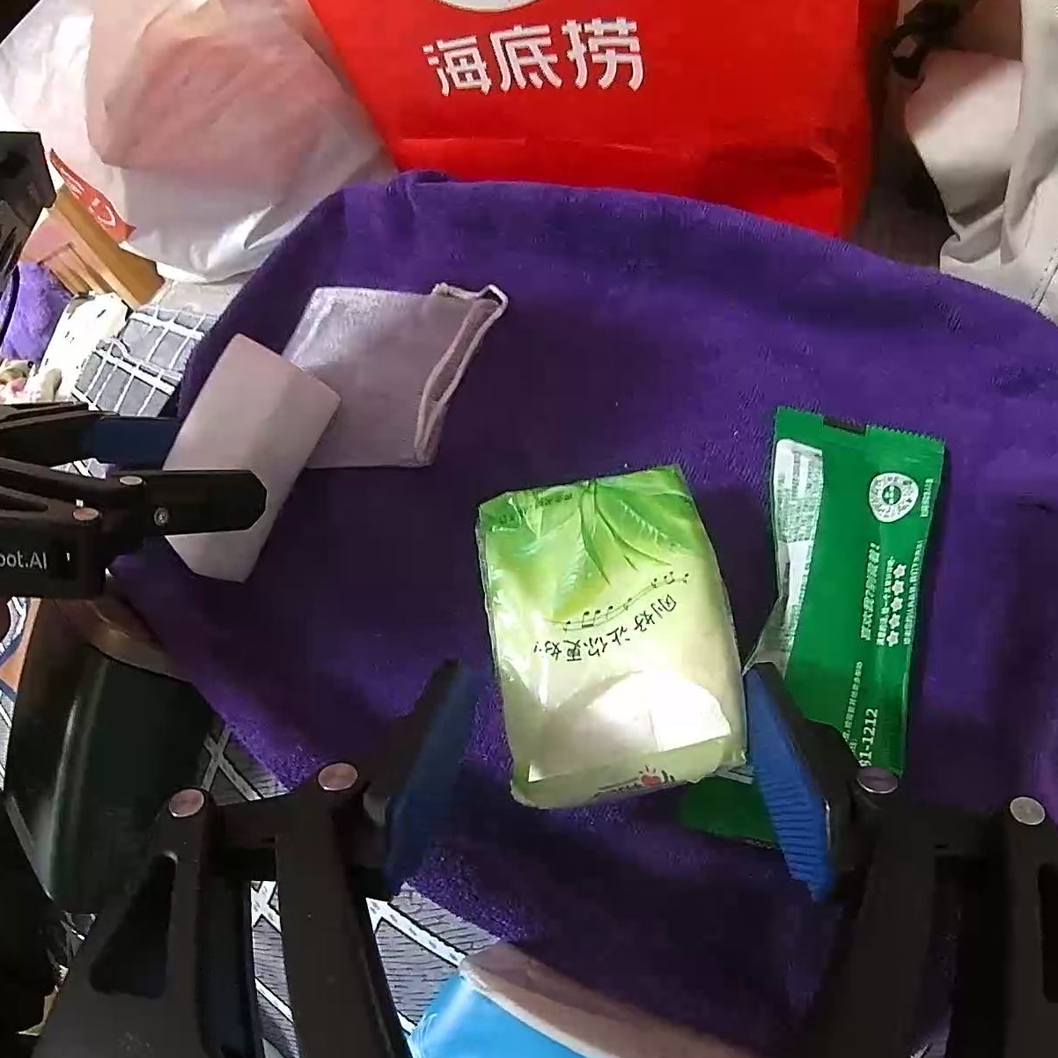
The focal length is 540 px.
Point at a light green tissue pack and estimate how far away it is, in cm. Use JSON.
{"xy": [605, 630], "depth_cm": 11.7}
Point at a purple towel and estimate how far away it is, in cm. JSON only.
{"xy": [684, 331], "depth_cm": 17.8}
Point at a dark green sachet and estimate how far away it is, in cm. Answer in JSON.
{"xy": [860, 569], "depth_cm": 13.5}
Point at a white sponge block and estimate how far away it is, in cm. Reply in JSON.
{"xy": [245, 445], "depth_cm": 15.0}
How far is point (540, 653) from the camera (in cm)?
11.9
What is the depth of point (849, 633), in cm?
12.9
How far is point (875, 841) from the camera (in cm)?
6.1
